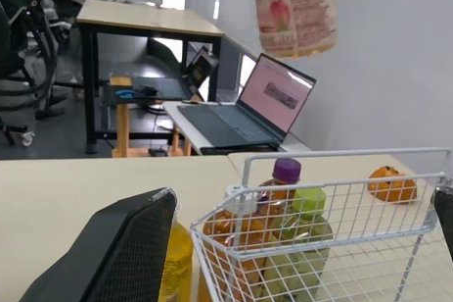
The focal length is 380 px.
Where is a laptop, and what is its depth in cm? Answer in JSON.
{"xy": [261, 118], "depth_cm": 121.7}
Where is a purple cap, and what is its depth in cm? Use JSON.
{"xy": [288, 168], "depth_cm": 38.6}
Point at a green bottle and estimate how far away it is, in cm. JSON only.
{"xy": [292, 275], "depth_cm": 32.2}
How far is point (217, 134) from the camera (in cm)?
110.5
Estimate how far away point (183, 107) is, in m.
1.275
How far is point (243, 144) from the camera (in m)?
1.073
